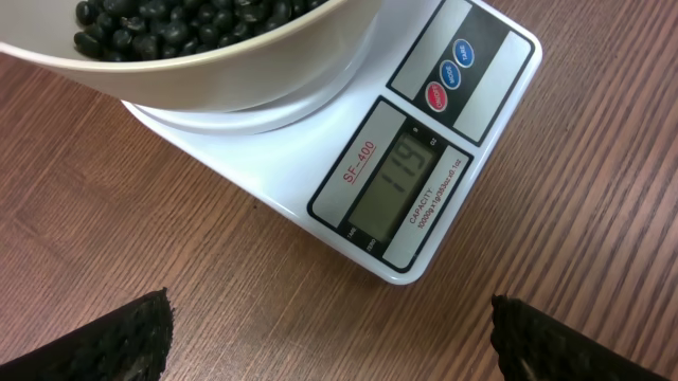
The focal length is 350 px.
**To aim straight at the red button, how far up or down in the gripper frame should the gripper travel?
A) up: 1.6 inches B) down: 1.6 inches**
A

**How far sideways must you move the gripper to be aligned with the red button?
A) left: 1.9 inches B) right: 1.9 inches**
B

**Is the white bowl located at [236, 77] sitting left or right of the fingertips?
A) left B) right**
A

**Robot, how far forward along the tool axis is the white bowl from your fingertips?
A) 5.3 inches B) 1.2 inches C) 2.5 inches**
B

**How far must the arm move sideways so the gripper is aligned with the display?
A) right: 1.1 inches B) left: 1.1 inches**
A

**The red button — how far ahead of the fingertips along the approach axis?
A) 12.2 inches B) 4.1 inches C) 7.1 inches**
B

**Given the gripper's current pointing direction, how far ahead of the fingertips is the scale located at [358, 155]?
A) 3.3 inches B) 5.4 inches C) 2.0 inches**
A

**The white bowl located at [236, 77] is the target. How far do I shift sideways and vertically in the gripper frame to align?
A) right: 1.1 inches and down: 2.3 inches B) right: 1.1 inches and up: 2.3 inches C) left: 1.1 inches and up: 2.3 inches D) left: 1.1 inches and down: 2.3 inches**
C

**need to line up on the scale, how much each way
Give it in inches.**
right: 0.4 inches and up: 0.6 inches

